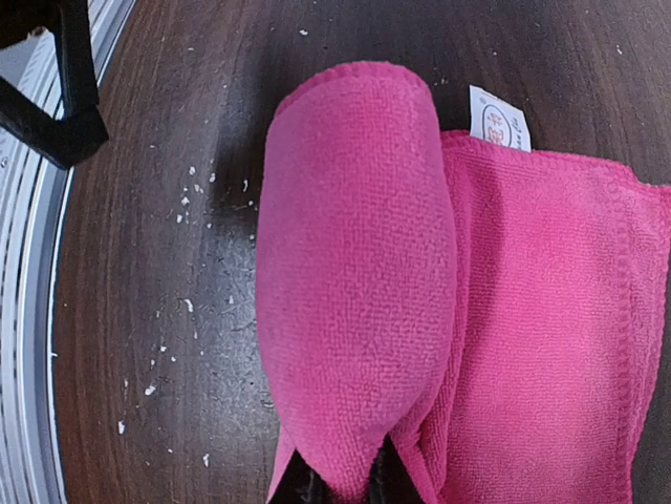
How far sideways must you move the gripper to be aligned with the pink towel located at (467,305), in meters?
0.039 meters right, more or less.
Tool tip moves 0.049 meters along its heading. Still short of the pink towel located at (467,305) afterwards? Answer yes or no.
No.
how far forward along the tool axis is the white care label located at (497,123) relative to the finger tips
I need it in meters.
That'd be 0.067 meters.
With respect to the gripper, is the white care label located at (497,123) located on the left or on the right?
That's right.
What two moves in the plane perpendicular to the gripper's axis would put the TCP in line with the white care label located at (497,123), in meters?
It's 0.058 meters right and 0.083 meters up.
